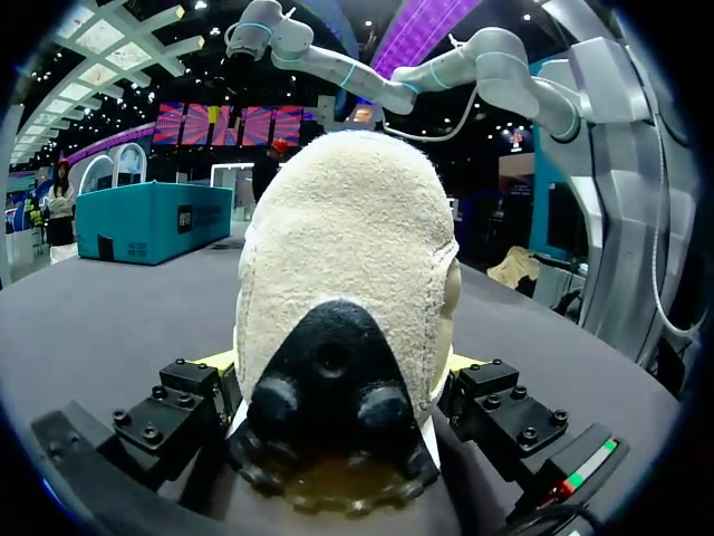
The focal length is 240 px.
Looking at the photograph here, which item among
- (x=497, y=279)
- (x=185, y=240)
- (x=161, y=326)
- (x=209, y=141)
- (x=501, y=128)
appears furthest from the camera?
(x=209, y=141)

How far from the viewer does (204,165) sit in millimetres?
4265

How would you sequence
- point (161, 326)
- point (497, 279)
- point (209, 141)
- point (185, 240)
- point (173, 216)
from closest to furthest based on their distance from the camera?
1. point (161, 326)
2. point (173, 216)
3. point (185, 240)
4. point (497, 279)
5. point (209, 141)

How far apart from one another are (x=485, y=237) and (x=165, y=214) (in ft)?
16.439

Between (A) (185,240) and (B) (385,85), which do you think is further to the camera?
(B) (385,85)

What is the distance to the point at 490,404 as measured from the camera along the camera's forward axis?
0.054 meters

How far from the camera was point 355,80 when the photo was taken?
1.765 ft

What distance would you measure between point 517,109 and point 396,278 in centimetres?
55.5

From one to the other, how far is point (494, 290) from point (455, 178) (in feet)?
18.330

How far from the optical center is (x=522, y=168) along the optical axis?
3167mm

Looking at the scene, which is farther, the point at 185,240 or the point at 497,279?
the point at 497,279

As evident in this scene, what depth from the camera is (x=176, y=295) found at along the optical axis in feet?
0.709

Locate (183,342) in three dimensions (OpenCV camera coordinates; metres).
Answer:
(-0.128, 0.057, 0.143)

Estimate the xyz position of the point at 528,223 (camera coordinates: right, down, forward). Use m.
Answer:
(3.120, -0.764, 3.211)

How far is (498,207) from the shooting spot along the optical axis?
386.4 cm

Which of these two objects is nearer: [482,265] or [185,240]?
[185,240]

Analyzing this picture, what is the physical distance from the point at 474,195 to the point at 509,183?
95.9 centimetres

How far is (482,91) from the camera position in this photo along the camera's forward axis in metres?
0.317

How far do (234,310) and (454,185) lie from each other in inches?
229.71

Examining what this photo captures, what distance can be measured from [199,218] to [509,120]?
522.6cm

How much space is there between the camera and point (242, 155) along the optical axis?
4533 millimetres

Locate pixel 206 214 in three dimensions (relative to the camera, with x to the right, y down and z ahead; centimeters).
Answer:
(-33.6, -12.4, 47.5)

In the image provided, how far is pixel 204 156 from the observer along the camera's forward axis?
4.200 m
